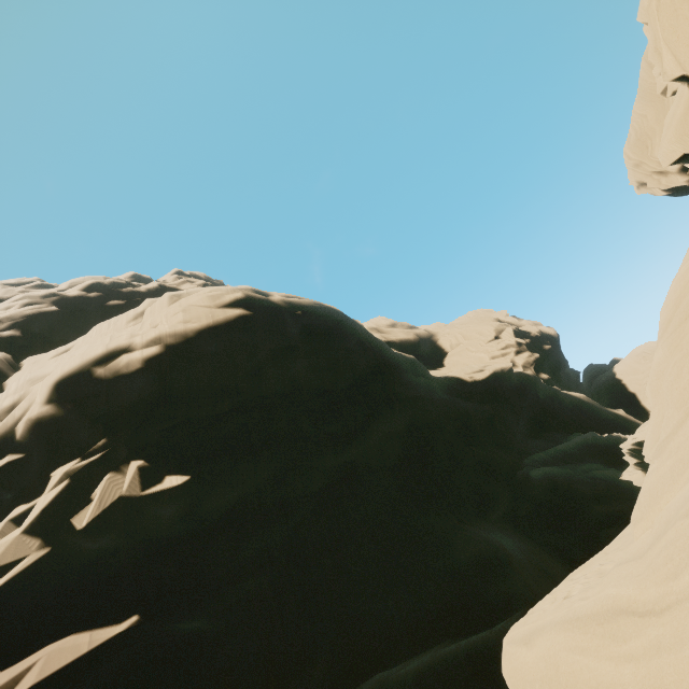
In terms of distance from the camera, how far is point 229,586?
1786 centimetres

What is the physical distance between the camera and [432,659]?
20250 mm

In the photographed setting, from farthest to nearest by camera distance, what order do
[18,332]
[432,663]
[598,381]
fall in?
[598,381]
[18,332]
[432,663]

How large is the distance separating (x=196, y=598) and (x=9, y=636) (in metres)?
7.53

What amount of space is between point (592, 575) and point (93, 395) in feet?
84.0

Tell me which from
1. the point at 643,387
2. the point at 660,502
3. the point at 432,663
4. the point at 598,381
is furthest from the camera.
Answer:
the point at 598,381

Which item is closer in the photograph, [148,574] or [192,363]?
[148,574]

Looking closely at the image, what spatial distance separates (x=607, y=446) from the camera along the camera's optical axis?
32.5 m

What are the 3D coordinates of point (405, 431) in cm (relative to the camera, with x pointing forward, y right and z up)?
(3177, 561, -799)

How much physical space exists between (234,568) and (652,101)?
138 ft

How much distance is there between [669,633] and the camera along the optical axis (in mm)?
4078

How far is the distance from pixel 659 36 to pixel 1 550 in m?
31.7

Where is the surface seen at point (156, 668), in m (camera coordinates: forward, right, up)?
(15.85, -8.64, -14.89)

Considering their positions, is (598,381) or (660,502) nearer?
(660,502)

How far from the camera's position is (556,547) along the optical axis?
2694 centimetres

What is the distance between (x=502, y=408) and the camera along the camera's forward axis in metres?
39.7

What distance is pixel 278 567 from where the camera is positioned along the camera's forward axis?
19.1m

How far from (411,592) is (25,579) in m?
19.4

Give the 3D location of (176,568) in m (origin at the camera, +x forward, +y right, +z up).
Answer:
(17.12, -8.38, -11.16)

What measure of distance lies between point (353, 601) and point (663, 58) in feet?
79.5

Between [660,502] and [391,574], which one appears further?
[391,574]

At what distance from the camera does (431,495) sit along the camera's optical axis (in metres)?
26.9

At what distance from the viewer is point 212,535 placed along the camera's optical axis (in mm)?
18266
